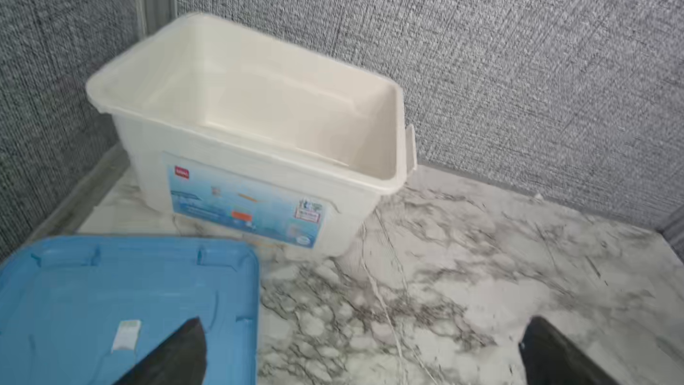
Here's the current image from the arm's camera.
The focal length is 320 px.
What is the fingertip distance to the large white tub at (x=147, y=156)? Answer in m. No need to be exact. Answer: around 0.34 metres
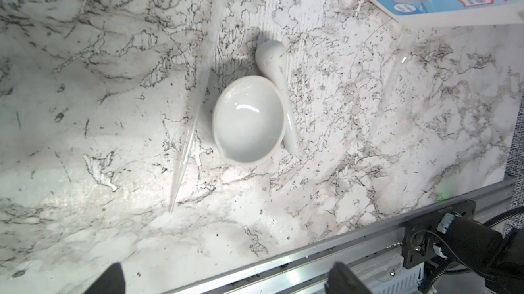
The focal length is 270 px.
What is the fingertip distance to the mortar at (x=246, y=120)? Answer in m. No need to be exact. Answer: around 0.13 metres
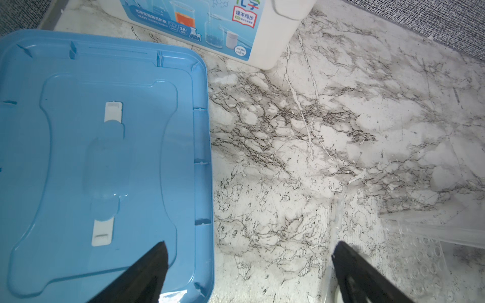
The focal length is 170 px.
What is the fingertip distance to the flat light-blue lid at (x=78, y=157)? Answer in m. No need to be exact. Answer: around 0.24 metres
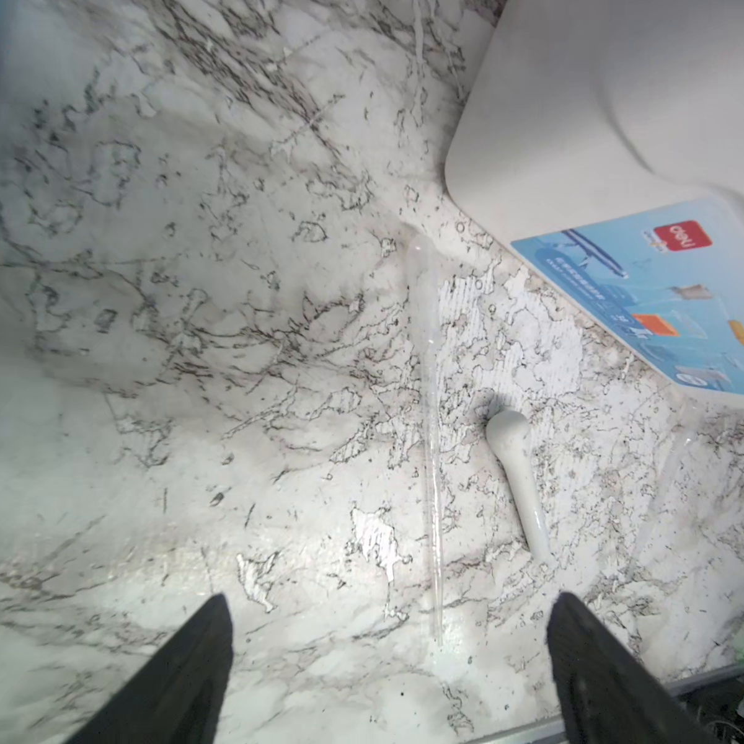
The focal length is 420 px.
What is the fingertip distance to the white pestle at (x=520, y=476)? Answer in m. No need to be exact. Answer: around 0.17 metres
